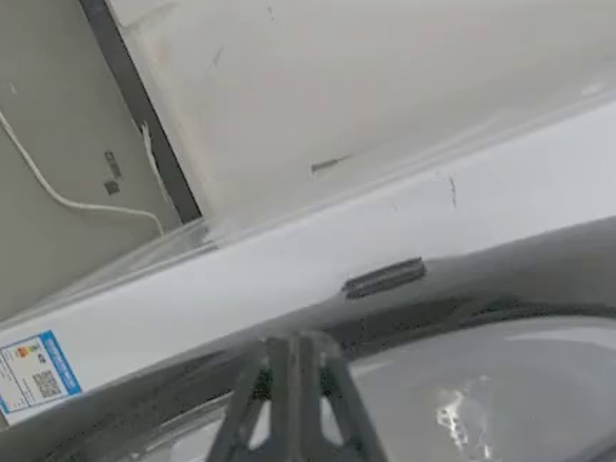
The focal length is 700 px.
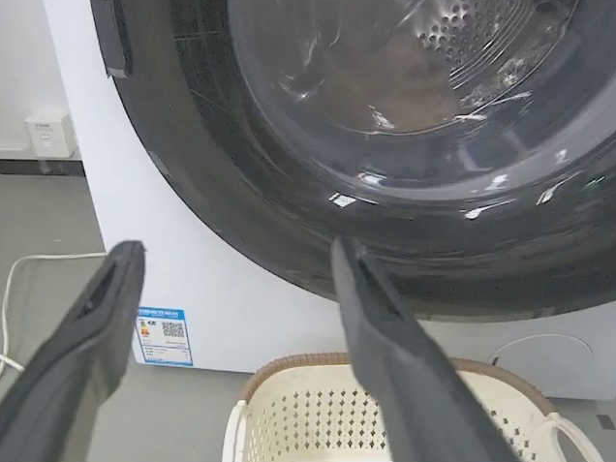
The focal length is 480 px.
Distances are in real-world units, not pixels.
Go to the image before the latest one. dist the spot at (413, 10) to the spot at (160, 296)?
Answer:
Roughly 63.5 centimetres.
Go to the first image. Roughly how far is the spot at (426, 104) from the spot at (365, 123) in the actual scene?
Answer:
Roughly 10.0 centimetres.
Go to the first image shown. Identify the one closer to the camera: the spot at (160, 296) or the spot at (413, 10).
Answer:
The spot at (160, 296).
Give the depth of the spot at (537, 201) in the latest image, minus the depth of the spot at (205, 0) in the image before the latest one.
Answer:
-75.1 centimetres.
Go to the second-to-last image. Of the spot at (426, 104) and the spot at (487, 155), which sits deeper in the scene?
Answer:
The spot at (426, 104).
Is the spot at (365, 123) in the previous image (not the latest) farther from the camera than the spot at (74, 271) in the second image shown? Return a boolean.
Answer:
True
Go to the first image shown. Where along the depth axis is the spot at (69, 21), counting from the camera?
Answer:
Roughly 109.5 centimetres.
